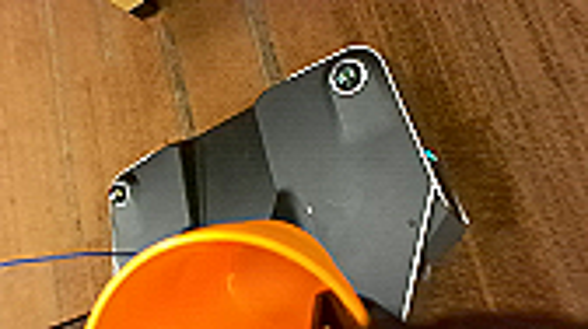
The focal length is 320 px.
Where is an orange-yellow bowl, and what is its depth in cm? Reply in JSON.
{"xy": [229, 281], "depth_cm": 16.6}
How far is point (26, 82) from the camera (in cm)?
134.8
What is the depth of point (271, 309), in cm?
16.1
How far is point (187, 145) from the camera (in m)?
0.641
